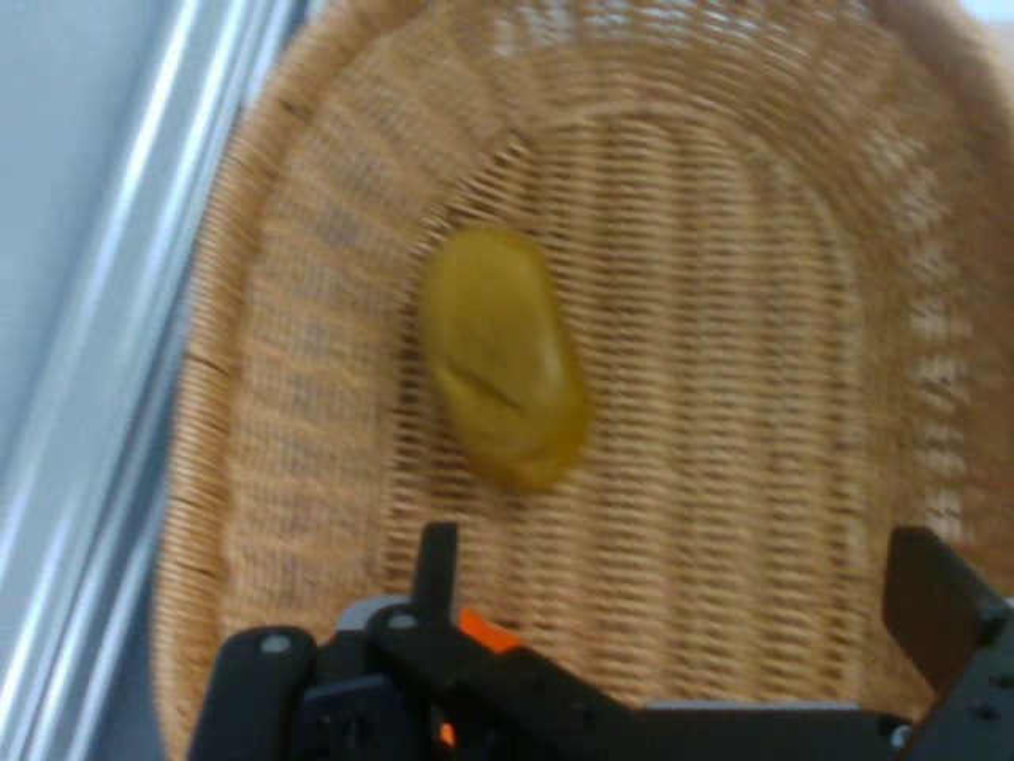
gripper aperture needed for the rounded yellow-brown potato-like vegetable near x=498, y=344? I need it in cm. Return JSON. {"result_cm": 4.6}
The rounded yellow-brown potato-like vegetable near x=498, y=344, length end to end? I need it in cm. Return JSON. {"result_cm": 8.8}
